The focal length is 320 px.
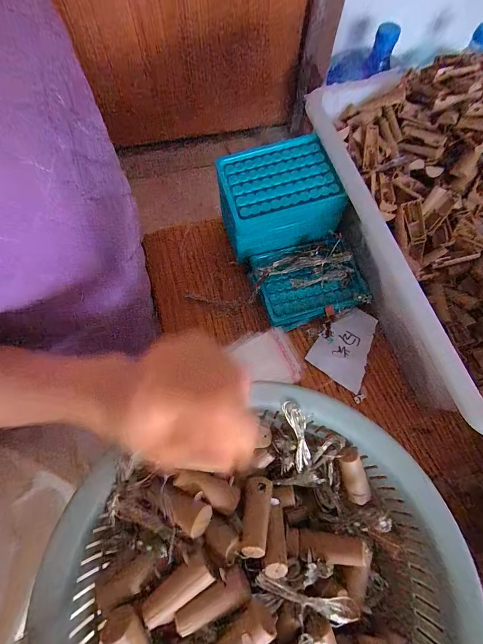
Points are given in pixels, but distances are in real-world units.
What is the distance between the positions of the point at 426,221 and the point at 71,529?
1.465 ft

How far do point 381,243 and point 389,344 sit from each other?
4.65 inches

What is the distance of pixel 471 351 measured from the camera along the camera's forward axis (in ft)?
1.135

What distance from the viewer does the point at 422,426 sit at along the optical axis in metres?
0.347

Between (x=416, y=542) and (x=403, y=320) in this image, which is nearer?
(x=416, y=542)

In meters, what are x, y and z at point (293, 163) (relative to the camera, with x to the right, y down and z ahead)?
(0.060, -0.181, 0.360)

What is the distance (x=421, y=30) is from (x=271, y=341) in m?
1.004

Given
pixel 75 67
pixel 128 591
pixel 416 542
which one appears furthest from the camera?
pixel 75 67

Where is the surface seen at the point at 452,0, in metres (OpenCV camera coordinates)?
(0.522, -0.794, 0.779)

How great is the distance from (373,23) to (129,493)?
1.122m

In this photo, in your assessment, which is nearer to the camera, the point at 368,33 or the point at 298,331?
the point at 298,331

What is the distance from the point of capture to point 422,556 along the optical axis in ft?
0.781

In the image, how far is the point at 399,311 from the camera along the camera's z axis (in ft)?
1.192

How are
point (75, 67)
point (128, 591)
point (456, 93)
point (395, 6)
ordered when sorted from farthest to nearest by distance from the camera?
point (395, 6) → point (456, 93) → point (75, 67) → point (128, 591)

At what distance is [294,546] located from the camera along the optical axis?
24.7 centimetres

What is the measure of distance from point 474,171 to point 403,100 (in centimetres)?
11.5

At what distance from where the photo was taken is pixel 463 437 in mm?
326

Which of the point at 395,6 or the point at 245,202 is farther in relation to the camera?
the point at 395,6

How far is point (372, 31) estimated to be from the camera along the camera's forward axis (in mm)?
807

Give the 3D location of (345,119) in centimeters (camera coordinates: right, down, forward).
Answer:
(12.4, -24.2, 37.6)

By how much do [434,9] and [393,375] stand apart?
997 millimetres

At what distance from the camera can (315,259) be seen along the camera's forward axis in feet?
1.265

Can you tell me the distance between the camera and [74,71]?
27.3 centimetres
